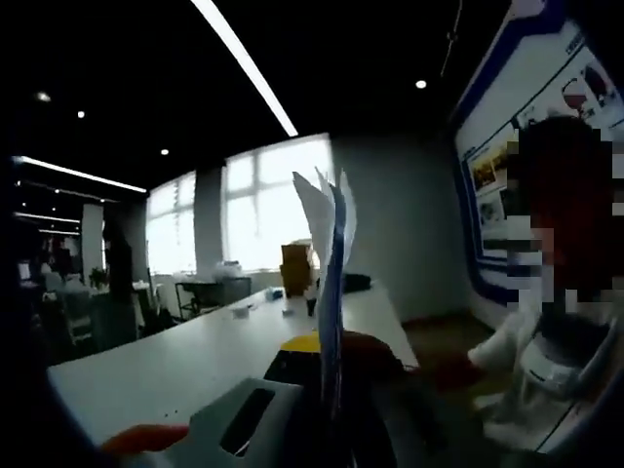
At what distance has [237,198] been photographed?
2794mm

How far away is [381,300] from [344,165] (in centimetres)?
183.4

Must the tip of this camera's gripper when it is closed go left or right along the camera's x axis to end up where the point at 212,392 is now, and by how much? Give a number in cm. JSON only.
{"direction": "left", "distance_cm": 32.6}

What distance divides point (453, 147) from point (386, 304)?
205.1cm

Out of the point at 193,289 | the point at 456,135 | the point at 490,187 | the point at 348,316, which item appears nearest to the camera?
the point at 348,316

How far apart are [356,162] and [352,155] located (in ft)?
0.369

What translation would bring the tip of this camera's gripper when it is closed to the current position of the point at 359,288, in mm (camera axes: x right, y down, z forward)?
(233, 384, 1496)

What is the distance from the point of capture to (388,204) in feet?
7.832

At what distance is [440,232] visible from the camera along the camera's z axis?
2239mm

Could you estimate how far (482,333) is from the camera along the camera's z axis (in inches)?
61.37

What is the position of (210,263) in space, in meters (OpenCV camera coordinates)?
(-1.849, 0.449, 2.738)

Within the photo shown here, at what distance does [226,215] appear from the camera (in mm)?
2805

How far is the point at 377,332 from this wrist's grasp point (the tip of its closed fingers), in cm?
76.5

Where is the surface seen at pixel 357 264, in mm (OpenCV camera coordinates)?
(314, 359, 2415)

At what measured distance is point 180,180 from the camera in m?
3.022

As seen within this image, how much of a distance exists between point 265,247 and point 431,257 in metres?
2.120

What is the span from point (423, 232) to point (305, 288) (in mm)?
1520

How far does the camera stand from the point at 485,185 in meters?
1.543

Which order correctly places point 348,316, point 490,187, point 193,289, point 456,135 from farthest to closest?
point 193,289 → point 456,135 → point 490,187 → point 348,316

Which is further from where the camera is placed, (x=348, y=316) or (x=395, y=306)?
(x=395, y=306)

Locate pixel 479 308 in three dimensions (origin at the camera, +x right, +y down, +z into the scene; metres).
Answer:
(1.659, 0.830, 1.751)

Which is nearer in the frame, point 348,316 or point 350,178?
point 348,316

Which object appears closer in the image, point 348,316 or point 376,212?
point 348,316

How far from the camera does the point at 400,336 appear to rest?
0.692 m

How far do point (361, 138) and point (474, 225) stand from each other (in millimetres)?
1775

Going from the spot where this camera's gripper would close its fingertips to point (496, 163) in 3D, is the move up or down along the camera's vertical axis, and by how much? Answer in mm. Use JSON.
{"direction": "up", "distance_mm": 667}

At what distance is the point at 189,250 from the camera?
285.4cm
